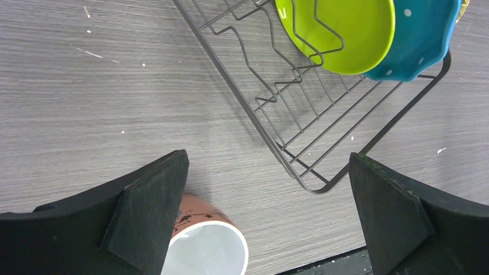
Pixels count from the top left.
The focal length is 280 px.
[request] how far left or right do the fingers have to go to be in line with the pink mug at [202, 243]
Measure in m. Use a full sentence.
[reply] The off-center distance of the pink mug at [202, 243] from the gripper centerline is 0.071m left.
